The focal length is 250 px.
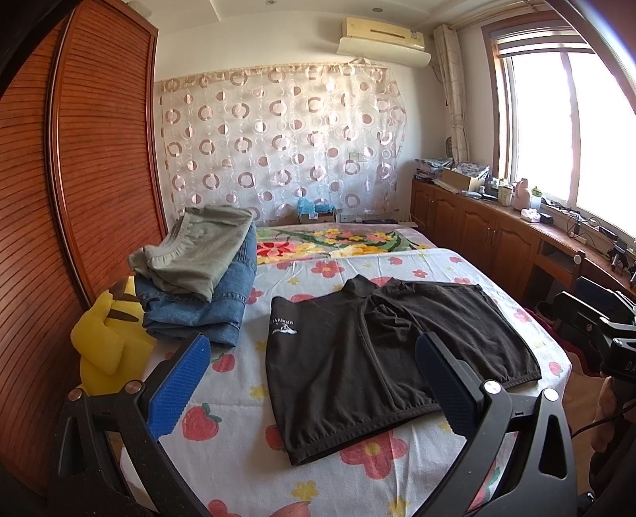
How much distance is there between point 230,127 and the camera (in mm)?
1720

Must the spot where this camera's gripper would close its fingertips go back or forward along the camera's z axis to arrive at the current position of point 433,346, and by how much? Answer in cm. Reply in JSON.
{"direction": "back", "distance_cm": 3.9}

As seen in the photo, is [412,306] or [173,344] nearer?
[173,344]

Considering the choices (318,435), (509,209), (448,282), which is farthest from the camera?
(509,209)

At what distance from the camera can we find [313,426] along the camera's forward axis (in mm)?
205

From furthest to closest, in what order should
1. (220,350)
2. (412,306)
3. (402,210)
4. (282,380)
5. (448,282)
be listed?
1. (402,210)
2. (448,282)
3. (412,306)
4. (220,350)
5. (282,380)

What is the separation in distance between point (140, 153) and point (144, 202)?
0.238 m

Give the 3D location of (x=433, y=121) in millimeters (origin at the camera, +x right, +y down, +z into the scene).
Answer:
(1167, -1411, 1844)

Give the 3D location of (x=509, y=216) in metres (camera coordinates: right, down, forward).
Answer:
(1.202, -0.313, 1.115)

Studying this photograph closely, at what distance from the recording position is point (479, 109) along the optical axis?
1.370 meters

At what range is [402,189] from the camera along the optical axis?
214.1cm

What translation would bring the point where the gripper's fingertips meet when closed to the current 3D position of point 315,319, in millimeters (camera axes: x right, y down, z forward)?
(7, 43, 243)

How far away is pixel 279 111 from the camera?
172.6 centimetres

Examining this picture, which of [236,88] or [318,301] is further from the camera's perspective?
[236,88]

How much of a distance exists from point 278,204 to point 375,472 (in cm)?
209.2

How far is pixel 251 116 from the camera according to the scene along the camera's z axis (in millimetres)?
1709

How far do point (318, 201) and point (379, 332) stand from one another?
1919mm

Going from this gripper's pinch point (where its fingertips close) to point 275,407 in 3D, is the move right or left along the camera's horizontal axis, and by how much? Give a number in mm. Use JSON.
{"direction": "left", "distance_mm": 39}

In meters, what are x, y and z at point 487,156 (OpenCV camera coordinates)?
(1.458, -0.925, 1.504)

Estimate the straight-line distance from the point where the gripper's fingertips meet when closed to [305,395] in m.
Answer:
0.160

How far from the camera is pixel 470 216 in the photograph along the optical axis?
1.484m

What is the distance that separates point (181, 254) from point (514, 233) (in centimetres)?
161.5

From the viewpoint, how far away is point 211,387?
0.262 m

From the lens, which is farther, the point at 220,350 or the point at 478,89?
the point at 478,89

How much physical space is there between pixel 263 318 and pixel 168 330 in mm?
151

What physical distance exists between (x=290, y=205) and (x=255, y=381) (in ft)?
6.445

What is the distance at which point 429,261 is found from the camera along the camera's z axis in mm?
537
